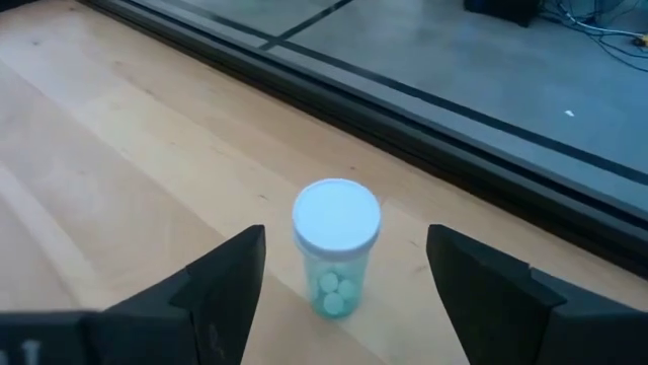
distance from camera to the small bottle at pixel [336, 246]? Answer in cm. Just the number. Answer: 9.2
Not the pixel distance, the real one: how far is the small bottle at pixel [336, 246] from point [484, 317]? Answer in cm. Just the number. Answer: 4.0
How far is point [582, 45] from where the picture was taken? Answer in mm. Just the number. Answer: 2065
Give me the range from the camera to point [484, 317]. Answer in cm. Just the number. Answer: 7.8
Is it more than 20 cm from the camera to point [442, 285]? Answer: no
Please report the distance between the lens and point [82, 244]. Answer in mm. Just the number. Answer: 160
